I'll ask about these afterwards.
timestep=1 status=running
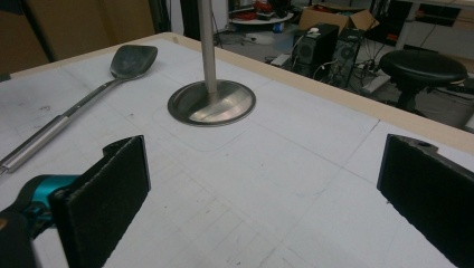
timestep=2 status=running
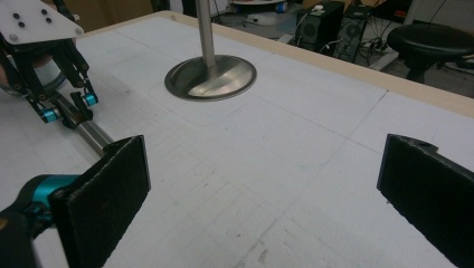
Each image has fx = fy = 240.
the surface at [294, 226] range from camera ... 199 mm.
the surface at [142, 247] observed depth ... 193 mm.
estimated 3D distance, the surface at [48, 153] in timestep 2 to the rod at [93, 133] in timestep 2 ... 53 mm.
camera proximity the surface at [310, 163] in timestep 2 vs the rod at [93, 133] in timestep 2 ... The surface at [310, 163] in timestep 2.
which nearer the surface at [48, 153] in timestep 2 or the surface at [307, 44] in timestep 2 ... The surface at [48, 153] in timestep 2.
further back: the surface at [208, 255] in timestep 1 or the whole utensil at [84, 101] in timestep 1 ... The whole utensil at [84, 101] in timestep 1.
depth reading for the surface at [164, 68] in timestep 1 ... 523 mm.
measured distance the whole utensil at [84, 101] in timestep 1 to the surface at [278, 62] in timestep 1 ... 1580 mm.
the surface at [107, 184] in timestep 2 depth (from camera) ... 66 mm.
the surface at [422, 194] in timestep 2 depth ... 74 mm.
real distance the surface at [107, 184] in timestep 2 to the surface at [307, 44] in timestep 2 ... 1670 mm.
